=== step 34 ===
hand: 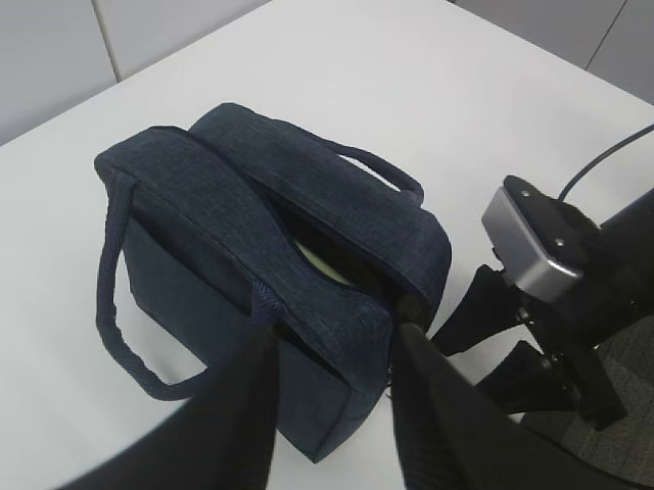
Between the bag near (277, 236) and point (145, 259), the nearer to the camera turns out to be the bag near (277, 236).
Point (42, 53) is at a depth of 0.521 m.
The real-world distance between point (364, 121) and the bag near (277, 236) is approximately 0.343 m.
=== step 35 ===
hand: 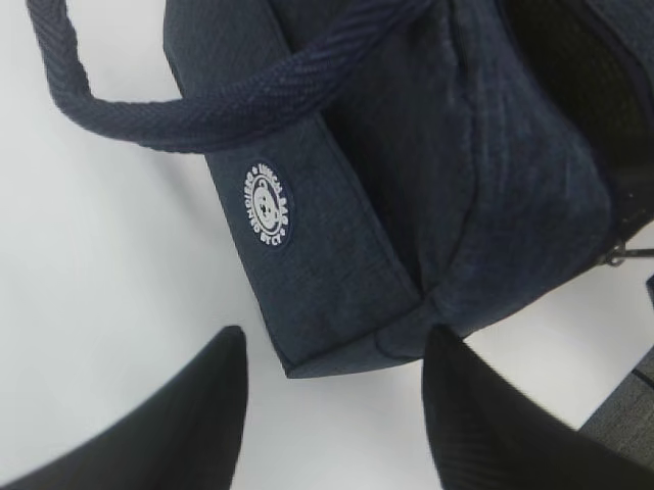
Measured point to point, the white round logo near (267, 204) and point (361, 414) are 0.123 m apart.
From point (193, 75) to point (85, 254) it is 0.110 m.
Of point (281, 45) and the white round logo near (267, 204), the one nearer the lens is point (281, 45).
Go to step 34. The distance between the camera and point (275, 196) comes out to 0.330 m.
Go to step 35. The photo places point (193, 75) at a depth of 0.237 m.
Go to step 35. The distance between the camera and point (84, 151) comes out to 0.284 m.
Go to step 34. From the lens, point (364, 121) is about 0.597 m away.
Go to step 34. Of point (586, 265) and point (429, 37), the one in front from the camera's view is point (586, 265).
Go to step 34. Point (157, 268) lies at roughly 0.354 m from the camera.
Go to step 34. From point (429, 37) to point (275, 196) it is 0.472 m.
